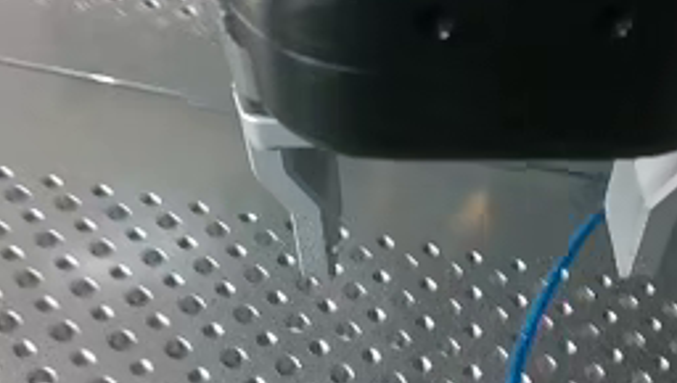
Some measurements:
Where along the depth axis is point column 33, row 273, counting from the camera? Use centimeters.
Approx. 31.4 centimeters.
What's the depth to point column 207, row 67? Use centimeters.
Approx. 41.5 centimeters.
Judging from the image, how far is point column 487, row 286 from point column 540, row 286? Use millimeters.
Approx. 24 millimeters.
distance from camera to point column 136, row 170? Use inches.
Approx. 14.1 inches.
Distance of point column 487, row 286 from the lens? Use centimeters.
Approx. 33.7 centimeters.
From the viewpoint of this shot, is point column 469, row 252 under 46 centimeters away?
Yep.
